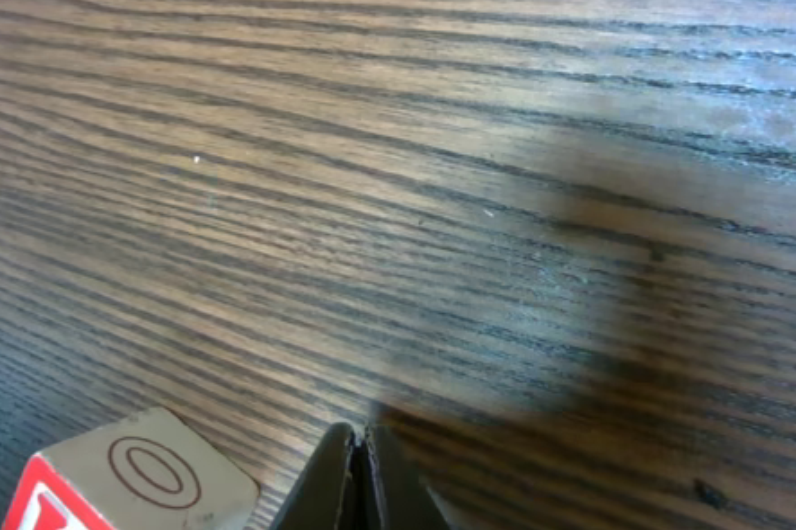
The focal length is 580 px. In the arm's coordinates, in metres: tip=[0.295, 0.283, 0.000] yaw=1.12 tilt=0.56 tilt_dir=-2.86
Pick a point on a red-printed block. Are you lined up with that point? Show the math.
Red-printed block: at (135, 500)
Going straight down, the gripper lands at: (377, 437)
Error right in the image ≈ -0.035 m
Error up in the image ≈ -0.009 m
Image right, in the arm's axes = (cos(yaw), sin(yaw)) = (cos(1.12), sin(1.12)) = (0.436, 0.900)
Image up, in the arm's axes = (-sin(yaw), cos(yaw)) = (-0.900, 0.436)
Move = error right * image right + error up * image up = -0.035 * (0.436, 0.900) + (-0.009) * (-0.900, 0.436) = (-0.007, -0.035) m
New position = tip + move = (0.295, 0.283) + (-0.007, -0.035) = (0.288, 0.248) m
Distance to move = sqrt((-0.007)^2 + (-0.035)^2) = 0.036 m
Lined up (within 0.02 m)? 0.036 >= 0.02, so no
